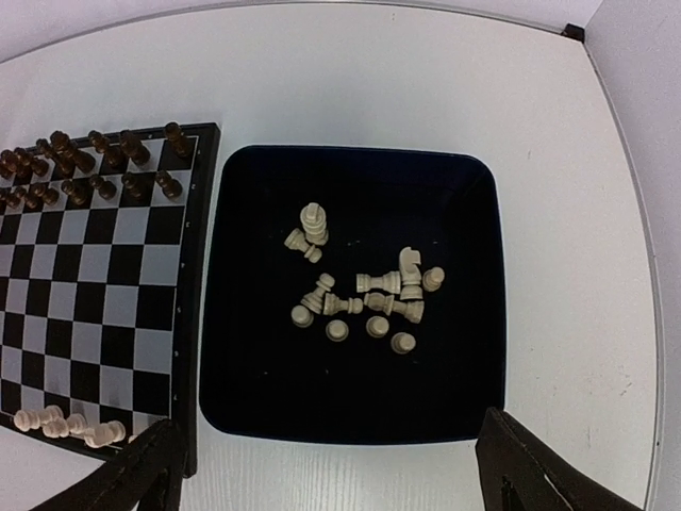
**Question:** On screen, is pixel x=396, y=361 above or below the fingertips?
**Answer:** In the 2D image, pixel x=396, y=361 is above the fingertips.

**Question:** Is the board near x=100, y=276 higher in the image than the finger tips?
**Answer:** Yes.

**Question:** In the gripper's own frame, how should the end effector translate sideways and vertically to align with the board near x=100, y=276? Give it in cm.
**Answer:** The sideways and vertical offset from the gripper's axis to the board near x=100, y=276 is 18.4 cm to the left and 3.9 cm down.

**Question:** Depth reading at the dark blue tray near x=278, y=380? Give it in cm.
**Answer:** I'd estimate 24.9 cm.

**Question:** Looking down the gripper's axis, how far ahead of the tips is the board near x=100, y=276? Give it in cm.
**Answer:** 16.1 cm in the pointing direction.

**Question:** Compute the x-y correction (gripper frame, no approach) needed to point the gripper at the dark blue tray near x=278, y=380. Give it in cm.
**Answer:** Aligning the claw with the dark blue tray near x=278, y=380 in the tool frame takes 3.7 cm to the left and 10.2 cm down.

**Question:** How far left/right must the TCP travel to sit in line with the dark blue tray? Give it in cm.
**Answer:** For the dark blue tray: 3.7 cm to the left.

